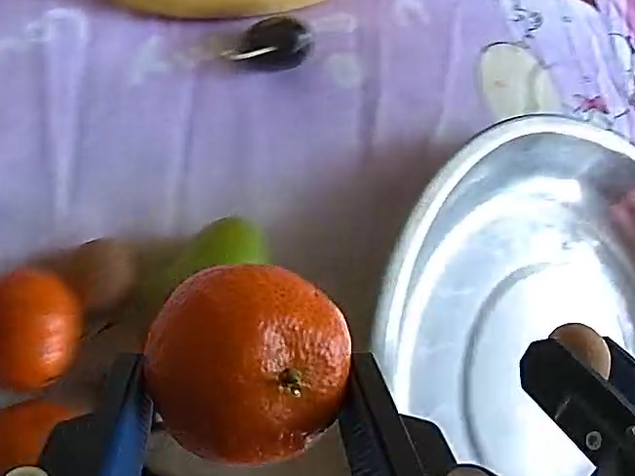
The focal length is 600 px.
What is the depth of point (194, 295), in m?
0.106
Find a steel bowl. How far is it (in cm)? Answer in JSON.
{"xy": [547, 221], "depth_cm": 25.6}
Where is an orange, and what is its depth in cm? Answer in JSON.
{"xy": [244, 349], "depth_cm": 9.9}
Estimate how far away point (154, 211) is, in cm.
20.9
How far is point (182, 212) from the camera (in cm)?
21.2
